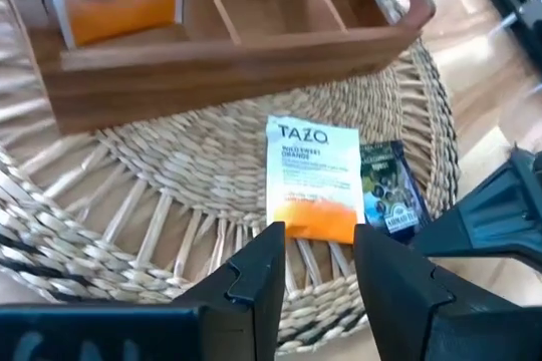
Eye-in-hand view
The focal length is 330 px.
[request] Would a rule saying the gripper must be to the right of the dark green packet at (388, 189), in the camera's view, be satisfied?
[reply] no
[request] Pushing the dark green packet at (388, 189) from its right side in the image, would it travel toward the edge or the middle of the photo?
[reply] the middle
